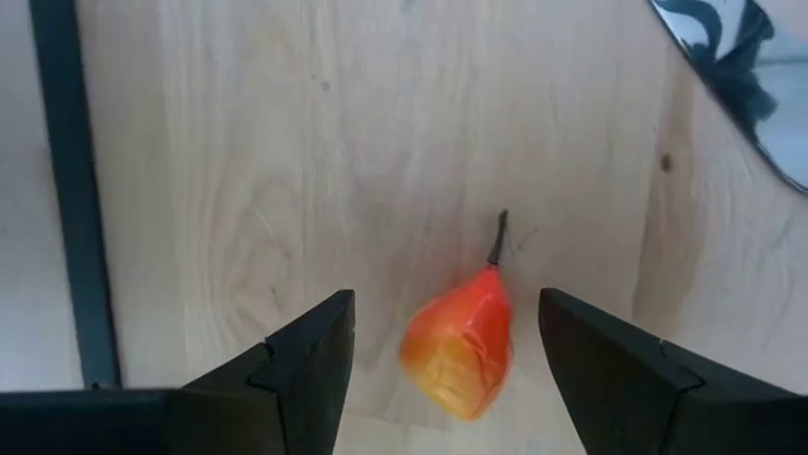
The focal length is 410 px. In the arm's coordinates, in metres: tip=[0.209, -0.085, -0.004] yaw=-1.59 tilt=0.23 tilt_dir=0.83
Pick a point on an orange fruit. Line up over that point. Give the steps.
Orange fruit: pixel (460, 341)
Going straight down, the gripper lands at: (445, 302)
Offset right in the image ≈ 0.005 m
Offset up in the image ≈ -0.001 m
Image right, in the arm's axes = (cos(yaw), sin(yaw)) = (cos(-1.59), sin(-1.59)) = (-0.019, -1.000)
Image up, in the arm's axes = (-sin(yaw), cos(yaw)) = (1.000, -0.019)
Move = offset right * image right + offset up * image up = 0.005 * (-0.019, -1.000) + (-0.001) * (1.000, -0.019) = (-0.001, -0.005) m
Target = tip + move = (0.209, -0.085) + (-0.001, -0.005) = (0.208, -0.090) m
Length of the move = sqrt((-0.001)^2 + (-0.005)^2) = 0.005 m
Already lined up (within 0.02 m)? 0.005 < 0.02, so yes
